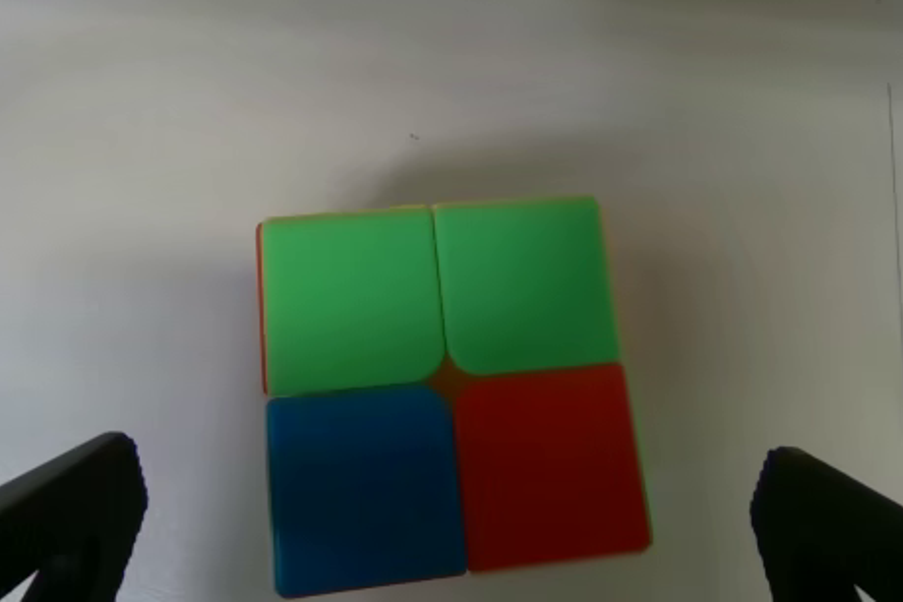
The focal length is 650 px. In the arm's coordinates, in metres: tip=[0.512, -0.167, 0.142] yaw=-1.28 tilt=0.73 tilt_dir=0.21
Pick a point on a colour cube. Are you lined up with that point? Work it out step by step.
Colour cube: pixel (451, 384)
Going straight down, the gripper lands at: (451, 451)
Error right in the picture ≈ 0.000 m
Error up in the picture ≈ 0.010 m
Picture right, in the arm's axes = (cos(yaw), sin(yaw)) = (cos(-1.28), sin(-1.28)) = (0.287, -0.958)
Picture up, in the arm's axes = (-sin(yaw), cos(yaw)) = (0.958, 0.287)
Move = error right * picture right + error up * picture up = 0.000 * (0.287, -0.958) + 0.010 * (0.958, 0.287) = (0.010, 0.003) m
Target = tip + move = (0.512, -0.167) + (0.010, 0.003) = (0.522, -0.164) m
Length of the move = sqrt(0.010^2 + 0.003^2) = 0.010 m
Lined up (within 0.02 m)? 0.010 < 0.02, so yes
